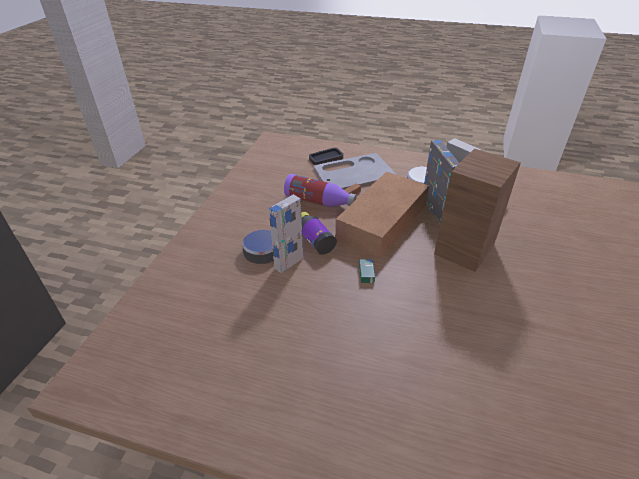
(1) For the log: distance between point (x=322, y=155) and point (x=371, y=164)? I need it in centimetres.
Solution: approx. 14.9 cm
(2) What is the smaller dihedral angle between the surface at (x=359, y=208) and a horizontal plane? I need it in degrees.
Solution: approx. 0 deg
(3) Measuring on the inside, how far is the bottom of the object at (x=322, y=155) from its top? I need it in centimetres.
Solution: approx. 0.8 cm
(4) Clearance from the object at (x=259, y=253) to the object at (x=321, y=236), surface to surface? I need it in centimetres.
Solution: approx. 5.2 cm
